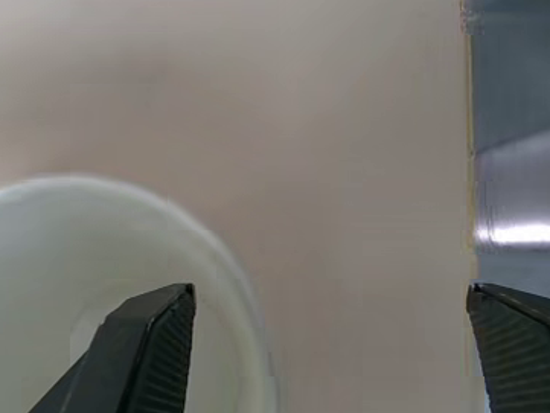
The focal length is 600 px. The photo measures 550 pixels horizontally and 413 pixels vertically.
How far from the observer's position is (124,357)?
0.07m

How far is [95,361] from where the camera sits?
0.07m

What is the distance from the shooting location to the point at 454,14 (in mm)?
222

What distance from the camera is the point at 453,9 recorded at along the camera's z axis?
22.2 centimetres

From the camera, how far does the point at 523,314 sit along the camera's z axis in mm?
84

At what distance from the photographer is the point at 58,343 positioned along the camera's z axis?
0.427 ft

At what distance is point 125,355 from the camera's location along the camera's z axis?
0.233 feet

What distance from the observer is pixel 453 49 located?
0.22m

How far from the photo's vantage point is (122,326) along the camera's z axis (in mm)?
76
